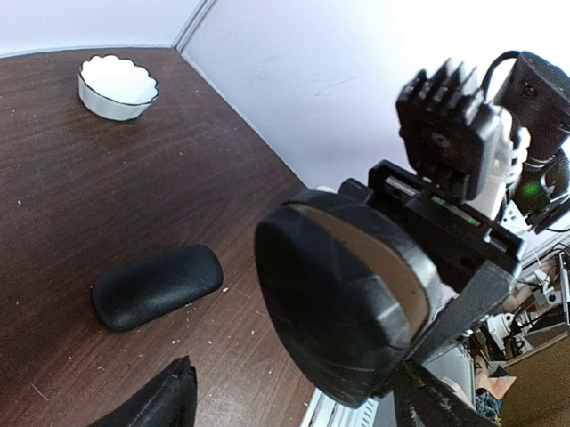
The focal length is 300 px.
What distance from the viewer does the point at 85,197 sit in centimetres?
29.7

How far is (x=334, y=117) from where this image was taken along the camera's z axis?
0.65 m

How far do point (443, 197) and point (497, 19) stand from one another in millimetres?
601

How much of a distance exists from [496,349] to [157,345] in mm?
1413

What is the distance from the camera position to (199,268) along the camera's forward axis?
0.32m

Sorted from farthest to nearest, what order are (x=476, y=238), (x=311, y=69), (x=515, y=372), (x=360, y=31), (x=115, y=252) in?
(x=515, y=372)
(x=311, y=69)
(x=360, y=31)
(x=115, y=252)
(x=476, y=238)

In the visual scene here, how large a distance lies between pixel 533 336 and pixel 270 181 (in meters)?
3.72

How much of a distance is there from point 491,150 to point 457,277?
0.08 m

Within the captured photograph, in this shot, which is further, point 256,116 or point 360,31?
point 256,116

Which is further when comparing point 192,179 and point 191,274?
point 192,179

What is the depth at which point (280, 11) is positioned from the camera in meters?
0.58

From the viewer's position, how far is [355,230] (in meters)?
0.07

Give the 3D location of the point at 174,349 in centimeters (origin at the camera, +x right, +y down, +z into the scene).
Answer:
(-12.4, 13.3, 27.9)

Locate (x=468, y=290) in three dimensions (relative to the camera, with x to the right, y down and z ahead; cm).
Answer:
(7.8, 3.0, 11.6)

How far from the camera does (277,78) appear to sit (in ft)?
2.14

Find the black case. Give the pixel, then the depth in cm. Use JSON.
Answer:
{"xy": [343, 302], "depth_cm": 7.0}

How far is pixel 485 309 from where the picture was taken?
0.359 ft

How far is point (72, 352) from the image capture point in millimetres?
203
